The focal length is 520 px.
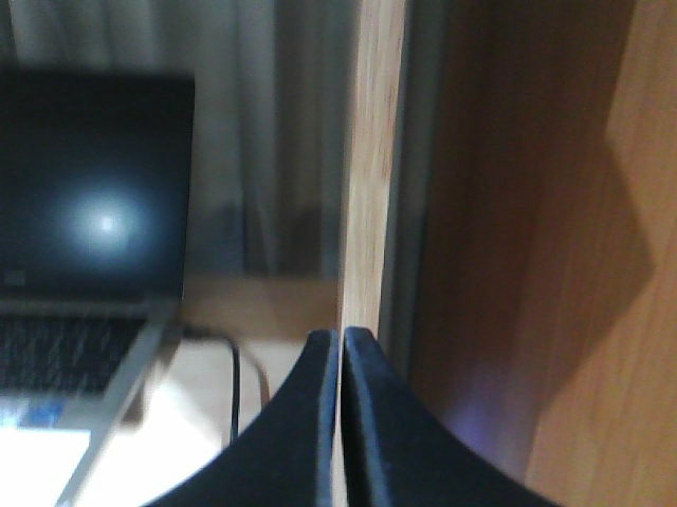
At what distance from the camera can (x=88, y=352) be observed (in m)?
0.453

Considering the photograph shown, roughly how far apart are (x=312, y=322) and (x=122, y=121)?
0.896ft

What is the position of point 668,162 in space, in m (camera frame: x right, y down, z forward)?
(0.173, -0.040, 0.276)

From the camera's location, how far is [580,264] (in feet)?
1.146

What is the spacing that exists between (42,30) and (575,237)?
0.593 meters

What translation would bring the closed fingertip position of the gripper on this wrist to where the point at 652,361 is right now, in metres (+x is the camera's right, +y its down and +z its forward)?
(0.175, 0.039, 0.174)

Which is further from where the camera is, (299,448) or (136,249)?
(136,249)

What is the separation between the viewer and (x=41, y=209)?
0.516 m

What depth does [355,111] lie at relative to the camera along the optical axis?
8.32 inches

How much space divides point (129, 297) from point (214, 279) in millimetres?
105

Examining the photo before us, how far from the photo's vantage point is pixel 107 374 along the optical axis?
1.402 feet

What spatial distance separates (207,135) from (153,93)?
13.5 cm

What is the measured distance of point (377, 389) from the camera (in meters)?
0.090

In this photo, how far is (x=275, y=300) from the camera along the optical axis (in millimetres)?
587

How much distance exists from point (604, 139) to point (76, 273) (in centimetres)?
47.7

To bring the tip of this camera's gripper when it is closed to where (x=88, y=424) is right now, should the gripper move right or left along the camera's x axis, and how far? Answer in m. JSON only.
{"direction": "left", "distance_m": 0.177}

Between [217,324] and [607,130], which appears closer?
[607,130]

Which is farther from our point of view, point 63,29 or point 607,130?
point 63,29

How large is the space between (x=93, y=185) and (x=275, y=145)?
0.754ft

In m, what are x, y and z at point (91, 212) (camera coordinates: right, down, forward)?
(-0.240, -0.025, 0.518)

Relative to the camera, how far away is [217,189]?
2.213 feet

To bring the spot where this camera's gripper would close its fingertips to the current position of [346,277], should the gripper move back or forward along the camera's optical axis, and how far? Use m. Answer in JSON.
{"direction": "forward", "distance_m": 0.116}

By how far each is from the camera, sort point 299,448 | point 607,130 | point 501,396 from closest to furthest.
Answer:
point 299,448
point 607,130
point 501,396

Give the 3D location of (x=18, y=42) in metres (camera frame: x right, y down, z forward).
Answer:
(-0.356, -0.219, 0.591)

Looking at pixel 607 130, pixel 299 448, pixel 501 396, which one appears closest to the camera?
pixel 299 448

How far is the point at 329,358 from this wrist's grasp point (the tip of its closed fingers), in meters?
0.020

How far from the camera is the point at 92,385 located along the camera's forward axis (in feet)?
1.361
